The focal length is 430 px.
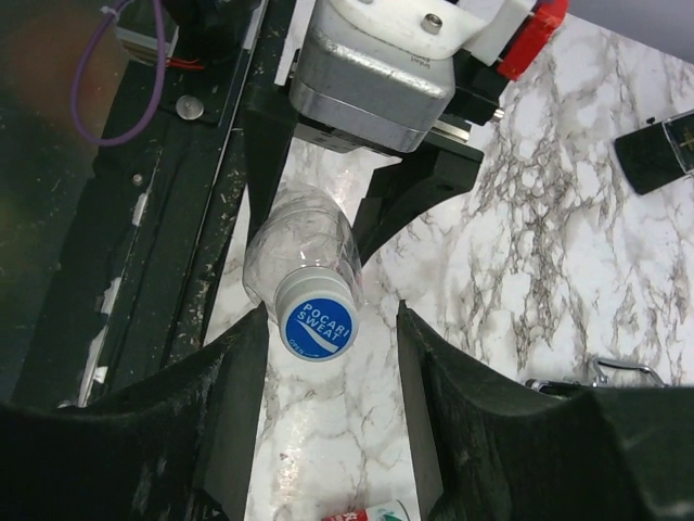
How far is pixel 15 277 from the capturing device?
1.372ft

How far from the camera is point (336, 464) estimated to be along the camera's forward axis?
0.462 m

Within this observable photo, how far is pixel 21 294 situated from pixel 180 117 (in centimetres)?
24.6

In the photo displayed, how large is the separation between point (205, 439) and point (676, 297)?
0.728 meters

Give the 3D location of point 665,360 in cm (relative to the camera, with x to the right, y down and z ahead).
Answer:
(44.0, 13.7, 58.7)

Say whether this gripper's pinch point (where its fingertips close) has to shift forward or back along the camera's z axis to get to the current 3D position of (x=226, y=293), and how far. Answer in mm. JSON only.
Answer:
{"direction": "forward", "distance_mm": 315}

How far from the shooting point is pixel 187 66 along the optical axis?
0.486m

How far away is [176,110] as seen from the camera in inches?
18.88

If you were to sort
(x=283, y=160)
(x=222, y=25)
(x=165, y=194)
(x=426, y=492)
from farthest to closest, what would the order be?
1. (x=165, y=194)
2. (x=222, y=25)
3. (x=283, y=160)
4. (x=426, y=492)

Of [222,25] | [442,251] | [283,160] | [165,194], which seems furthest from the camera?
[442,251]

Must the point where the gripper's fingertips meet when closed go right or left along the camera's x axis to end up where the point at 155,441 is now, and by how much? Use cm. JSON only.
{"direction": "left", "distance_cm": 2.2}

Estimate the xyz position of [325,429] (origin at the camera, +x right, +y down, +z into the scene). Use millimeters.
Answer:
(-26, 182, 465)

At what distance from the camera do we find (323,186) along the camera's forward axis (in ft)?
1.679

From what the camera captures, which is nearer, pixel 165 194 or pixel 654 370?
pixel 165 194

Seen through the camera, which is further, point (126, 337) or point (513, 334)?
point (513, 334)

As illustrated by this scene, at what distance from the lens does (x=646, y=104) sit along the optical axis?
659 millimetres

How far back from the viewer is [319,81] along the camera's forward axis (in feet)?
0.360

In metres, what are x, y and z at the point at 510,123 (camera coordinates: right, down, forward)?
(0.224, -0.195, 0.592)

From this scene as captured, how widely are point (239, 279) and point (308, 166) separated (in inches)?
6.21

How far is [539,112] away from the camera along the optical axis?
60.7 cm

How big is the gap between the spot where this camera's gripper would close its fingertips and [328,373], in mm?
344

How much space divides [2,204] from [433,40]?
1.604 ft

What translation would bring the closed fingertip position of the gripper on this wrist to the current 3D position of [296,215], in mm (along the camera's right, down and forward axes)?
(-20, -43, 62)

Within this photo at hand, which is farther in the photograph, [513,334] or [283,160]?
[513,334]

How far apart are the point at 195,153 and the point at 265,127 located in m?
0.352

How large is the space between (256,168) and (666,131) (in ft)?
1.991

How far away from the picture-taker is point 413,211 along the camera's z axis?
0.215 m
